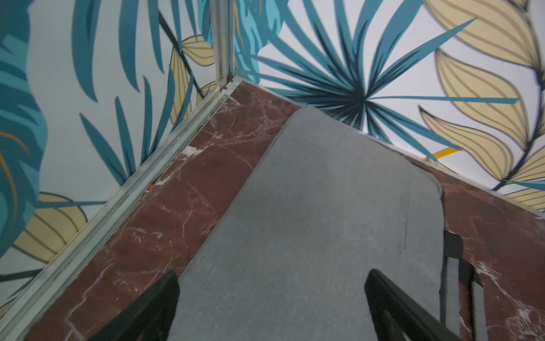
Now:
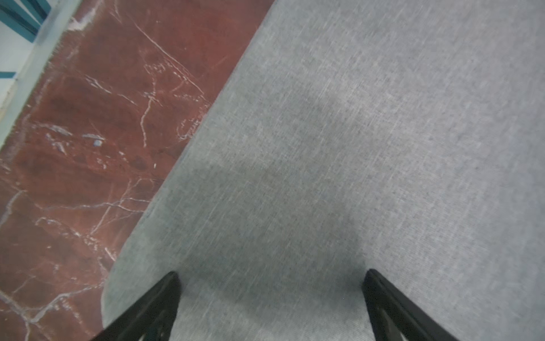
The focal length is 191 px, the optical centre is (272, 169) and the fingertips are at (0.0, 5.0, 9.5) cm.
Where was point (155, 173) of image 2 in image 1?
[186, 252]
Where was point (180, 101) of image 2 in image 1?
[203, 215]
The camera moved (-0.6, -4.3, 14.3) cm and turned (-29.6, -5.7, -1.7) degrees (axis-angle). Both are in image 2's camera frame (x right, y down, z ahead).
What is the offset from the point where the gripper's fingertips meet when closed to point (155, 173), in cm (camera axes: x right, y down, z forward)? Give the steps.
In image 1: (186, 252)
Lens distortion: small
With the camera's turn undone = (186, 252) rotated by (29.6, 5.7, 1.7) degrees = (213, 145)
Disparity in x = 213 - 155 = 58 px
Pixels from centre = 213 - 272 = -59 px
Depth = (focal length * move right - pixels from centre * move ahead) / disparity = (191 * (-0.6) - (-59) * 14.3) / 58 = (-114.6 - (-843.7)) / 58 = 729.1 / 58 = 12.6 cm
Right of the camera = (x - centre x) * depth / focal length = (155 - 272) * 12.6 / 191 = -7.7 cm
Down from the camera = (y - centre y) * depth / focal length = (173 - 169) * 12.6 / 191 = 0.3 cm
From the fingertips = (right, down, depth) - fingertips = (-7.7, 0.3, 12.6) - (0.0, 5.0, 9.5) = (-7.7, -4.7, 3.1) cm
Would closing now pinch that exact spot? no
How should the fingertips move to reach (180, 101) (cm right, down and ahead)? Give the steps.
In image 1: (203, 215)
Lens distortion: small
With the camera's turn undone = (203, 215) rotated by (29.6, 5.7, 1.7) degrees = (224, 112)
Disparity in x = 224 - 180 = 44 px
Pixels from centre = 224 - 272 = -48 px
Depth = (focal length * move right - pixels from centre * move ahead) / disparity = (191 * (-0.6) - (-48) * 14.3) / 44 = (-114.6 - (-686.4)) / 44 = 571.8 / 44 = 13.0 cm
Right of the camera ≈ -6.3 cm
Down from the camera ≈ -4.4 cm
From the fingertips = (right, down, depth) - fingertips = (-6.3, -4.4, 13.0) - (0.0, 5.0, 9.5) = (-6.3, -9.4, 3.5) cm
Would closing now pinch that exact spot? no
